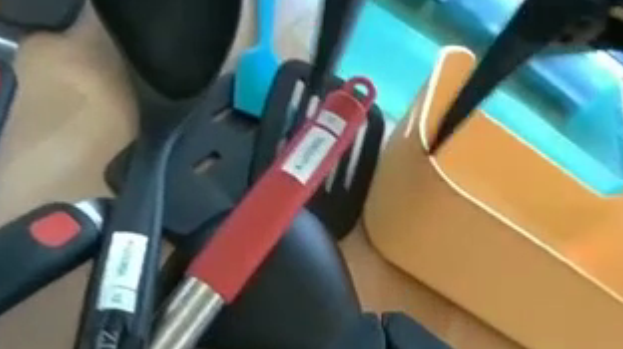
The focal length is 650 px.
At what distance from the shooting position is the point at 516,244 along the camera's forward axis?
328mm

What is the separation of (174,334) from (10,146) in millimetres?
139

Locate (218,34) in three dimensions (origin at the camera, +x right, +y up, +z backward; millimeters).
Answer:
(-51, 76, -365)

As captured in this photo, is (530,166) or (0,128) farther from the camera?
(530,166)

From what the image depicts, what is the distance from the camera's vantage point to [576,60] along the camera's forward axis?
59.9 cm

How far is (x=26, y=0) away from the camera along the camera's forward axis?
1.166 feet

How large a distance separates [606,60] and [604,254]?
0.737 ft

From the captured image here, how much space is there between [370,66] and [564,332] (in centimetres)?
22.0

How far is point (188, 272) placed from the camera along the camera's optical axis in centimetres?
24.0

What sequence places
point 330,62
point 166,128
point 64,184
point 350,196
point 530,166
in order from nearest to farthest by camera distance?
point 330,62, point 64,184, point 166,128, point 350,196, point 530,166

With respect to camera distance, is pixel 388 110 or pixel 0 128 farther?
pixel 388 110

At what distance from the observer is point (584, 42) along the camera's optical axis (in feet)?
0.827

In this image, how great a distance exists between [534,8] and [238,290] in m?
0.148

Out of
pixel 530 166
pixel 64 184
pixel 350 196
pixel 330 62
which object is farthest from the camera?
pixel 530 166

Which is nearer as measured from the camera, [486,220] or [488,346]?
[486,220]

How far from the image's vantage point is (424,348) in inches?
3.45

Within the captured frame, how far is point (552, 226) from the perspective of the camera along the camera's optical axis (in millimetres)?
477

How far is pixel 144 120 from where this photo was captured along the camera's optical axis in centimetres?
35.1

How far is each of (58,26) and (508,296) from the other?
28.9cm

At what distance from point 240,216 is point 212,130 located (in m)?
0.127

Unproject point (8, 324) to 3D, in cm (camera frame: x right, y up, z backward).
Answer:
(-11.9, -5.9, -25.0)

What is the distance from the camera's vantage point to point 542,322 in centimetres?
36.2

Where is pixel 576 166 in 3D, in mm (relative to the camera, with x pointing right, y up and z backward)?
(192, 5, -468)
